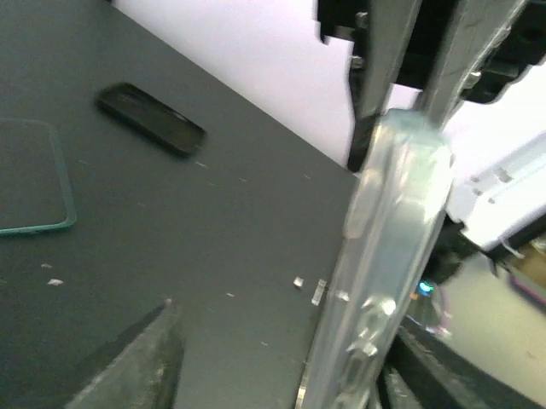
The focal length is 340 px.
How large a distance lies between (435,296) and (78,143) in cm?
55.1

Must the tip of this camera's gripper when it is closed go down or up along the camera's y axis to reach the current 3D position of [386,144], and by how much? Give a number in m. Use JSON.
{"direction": "up", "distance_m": 0.046}

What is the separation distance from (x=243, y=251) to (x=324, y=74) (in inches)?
17.00

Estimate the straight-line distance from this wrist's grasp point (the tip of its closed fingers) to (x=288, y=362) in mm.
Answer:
269

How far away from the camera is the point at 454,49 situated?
0.10 meters

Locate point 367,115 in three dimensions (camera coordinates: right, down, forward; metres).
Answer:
(0.030, -0.030, 0.109)

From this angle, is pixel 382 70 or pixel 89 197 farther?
pixel 89 197

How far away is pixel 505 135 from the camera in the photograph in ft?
2.00

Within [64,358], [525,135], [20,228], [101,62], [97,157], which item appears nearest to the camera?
[64,358]

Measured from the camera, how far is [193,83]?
0.61 meters

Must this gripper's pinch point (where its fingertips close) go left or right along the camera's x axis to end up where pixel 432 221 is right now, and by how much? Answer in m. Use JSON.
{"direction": "right", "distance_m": 0.027}

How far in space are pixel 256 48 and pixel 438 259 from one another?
0.54 metres

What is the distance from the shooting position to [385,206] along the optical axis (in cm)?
6.1

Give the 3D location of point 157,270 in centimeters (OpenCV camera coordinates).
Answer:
(-11.6, 6.3, 33.3)

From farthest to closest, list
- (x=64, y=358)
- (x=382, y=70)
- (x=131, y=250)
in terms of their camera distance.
1. (x=131, y=250)
2. (x=64, y=358)
3. (x=382, y=70)

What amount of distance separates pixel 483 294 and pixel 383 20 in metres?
0.65

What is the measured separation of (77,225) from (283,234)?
0.25 metres

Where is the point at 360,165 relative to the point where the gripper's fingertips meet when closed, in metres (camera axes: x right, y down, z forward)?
(0.029, -0.047, 0.019)

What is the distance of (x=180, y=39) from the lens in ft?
2.39

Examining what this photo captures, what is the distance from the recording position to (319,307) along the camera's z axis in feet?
1.32

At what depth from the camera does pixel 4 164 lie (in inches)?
12.72

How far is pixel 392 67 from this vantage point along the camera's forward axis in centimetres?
10.8

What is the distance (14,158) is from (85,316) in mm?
184

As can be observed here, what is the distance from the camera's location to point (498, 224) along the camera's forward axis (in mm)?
362

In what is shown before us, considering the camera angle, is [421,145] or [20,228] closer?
[421,145]

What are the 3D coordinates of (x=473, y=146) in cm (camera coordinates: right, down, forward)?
(38.3, -11.6, 63.6)

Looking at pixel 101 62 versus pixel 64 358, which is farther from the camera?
pixel 101 62
